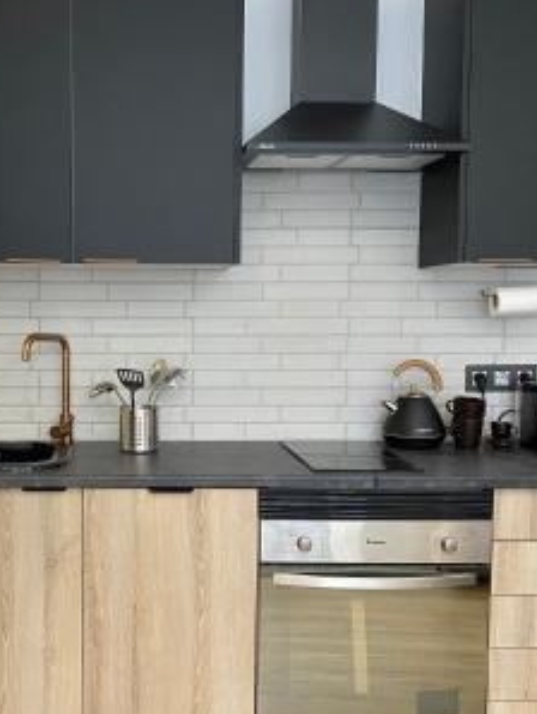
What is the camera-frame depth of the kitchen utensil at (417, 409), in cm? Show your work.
Edge pixels: (414, 358), (414, 449)
Actual span across the view ≈ 29.9 cm
Span in the image = 449 - 358 = 91 px
Focal length ≈ 860 px
Distance from the camera = focal length × actual span / span in the image = 860 × 29.9 / 91 = 282.6 cm
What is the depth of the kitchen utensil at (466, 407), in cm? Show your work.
Edge pixels: (445, 405), (486, 405)
Actual span across the view ≈ 13.5 cm
Span in the image = 486 - 445 = 41 px
Distance from the camera = focal length × actual span / span in the image = 860 × 13.5 / 41 = 283.2 cm
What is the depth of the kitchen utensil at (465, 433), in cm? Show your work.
Edge pixels: (467, 415), (467, 450)
Actual span across the view ≈ 11.5 cm
Span in the image = 450 - 415 = 35 px
Distance from the camera = focal length × actual span / span in the image = 860 × 11.5 / 35 = 282.6 cm
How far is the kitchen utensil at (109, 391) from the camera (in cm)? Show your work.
Edge pixels: (89, 388), (131, 398)
Actual span across the view ≈ 14.3 cm
Span in the image = √((131 - 89)² + (398 - 388)²) = 43 px
Distance from the camera = focal length × actual span / span in the image = 860 × 14.3 / 43 = 286.0 cm
